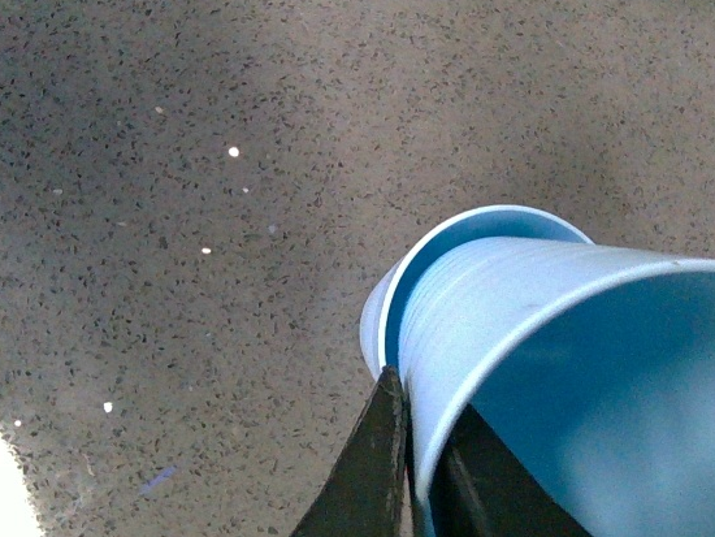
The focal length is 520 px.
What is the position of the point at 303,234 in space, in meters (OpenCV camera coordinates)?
(-0.022, -0.014, 0.216)

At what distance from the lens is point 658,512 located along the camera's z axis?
4.59 inches

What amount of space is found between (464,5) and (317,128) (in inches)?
3.78

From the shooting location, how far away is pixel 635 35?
0.260 metres

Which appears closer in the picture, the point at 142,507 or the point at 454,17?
the point at 142,507

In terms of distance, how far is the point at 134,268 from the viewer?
0.666ft

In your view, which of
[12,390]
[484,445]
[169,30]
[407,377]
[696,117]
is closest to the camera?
[484,445]

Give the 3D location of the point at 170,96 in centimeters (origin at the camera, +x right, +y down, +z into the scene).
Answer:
(-7.6, -7.0, 21.2)

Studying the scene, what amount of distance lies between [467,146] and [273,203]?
91mm

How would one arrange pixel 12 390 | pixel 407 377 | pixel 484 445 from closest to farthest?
1. pixel 484 445
2. pixel 407 377
3. pixel 12 390

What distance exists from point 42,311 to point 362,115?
14.9cm

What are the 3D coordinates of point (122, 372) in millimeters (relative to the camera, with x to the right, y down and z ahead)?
(-89, 40, 199)

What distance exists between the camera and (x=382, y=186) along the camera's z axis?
22.4 cm

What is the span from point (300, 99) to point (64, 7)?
0.100 metres

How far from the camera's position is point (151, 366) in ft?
0.659

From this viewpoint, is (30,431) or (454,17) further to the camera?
(454,17)

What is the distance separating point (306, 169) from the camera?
0.219 meters

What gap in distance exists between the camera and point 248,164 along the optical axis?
21.5cm

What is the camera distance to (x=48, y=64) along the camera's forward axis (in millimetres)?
204

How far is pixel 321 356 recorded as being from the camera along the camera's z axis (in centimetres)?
21.3

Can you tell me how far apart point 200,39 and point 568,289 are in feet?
0.654

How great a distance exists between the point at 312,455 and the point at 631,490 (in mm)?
121

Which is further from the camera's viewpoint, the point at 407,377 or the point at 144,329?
the point at 144,329
